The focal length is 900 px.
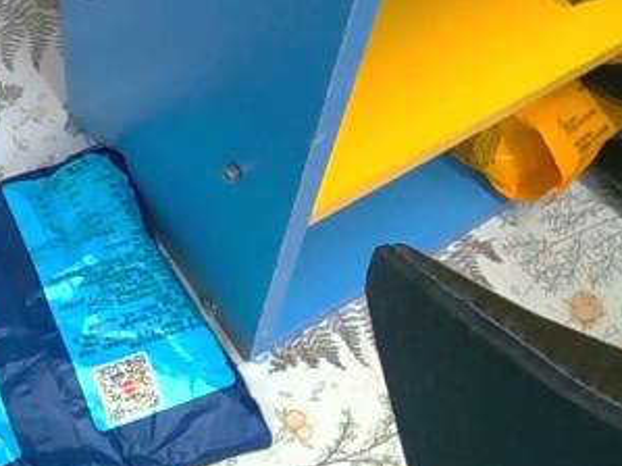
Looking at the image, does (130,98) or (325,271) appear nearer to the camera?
(130,98)

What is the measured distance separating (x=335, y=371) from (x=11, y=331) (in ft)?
0.57

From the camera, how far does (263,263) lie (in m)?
0.41

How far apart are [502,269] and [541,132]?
0.269ft

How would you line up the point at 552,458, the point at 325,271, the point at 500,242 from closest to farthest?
the point at 552,458 → the point at 325,271 → the point at 500,242

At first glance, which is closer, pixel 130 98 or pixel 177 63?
pixel 177 63

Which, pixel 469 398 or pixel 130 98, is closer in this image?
pixel 469 398

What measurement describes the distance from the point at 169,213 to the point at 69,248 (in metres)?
0.06

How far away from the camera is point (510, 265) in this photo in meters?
0.55

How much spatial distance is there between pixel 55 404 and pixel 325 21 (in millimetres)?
237

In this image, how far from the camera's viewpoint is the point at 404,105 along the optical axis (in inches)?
16.23

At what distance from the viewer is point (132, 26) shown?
1.334 ft

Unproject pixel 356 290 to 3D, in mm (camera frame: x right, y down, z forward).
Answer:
(23, 31, 518)

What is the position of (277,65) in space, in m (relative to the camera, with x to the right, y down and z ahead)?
(-0.012, -0.059, 0.317)

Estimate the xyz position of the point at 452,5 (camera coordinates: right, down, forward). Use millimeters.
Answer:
(67, -112, 451)

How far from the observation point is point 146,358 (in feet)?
1.45

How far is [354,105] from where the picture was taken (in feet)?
1.34

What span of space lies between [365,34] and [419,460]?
17.6 centimetres

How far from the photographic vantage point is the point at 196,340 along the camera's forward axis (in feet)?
1.50

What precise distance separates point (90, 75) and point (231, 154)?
14.5 cm

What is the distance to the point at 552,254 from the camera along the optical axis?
1.847 feet

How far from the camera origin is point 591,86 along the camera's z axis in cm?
54.0

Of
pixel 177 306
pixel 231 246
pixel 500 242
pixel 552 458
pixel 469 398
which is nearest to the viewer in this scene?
pixel 552 458
